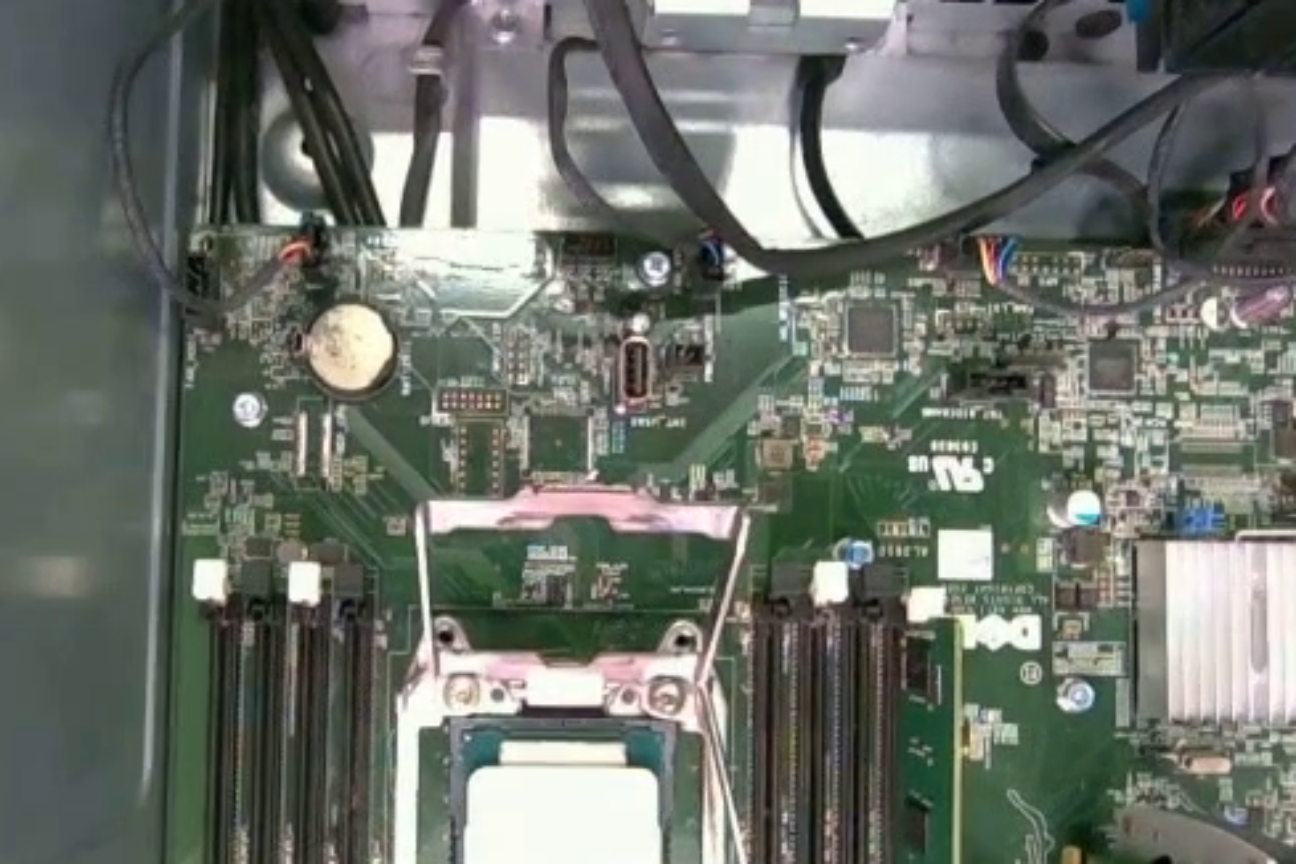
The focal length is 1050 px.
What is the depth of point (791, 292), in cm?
25.1
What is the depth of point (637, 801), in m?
0.236
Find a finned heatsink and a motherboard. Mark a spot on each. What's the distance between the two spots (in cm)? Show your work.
Finned heatsink: at (1246, 626), depth ≈ 23.9 cm
Motherboard: at (799, 613), depth ≈ 23.8 cm
Gap in the image plane ≈ 10.4 cm
Depth gap = 23.9 - 23.8 = 0.1 cm
Straight-line distance = √(gap in the image plane² + depth gap²) = √(10.4² + 0.1²) = 10.4 cm
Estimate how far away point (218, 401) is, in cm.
24.7
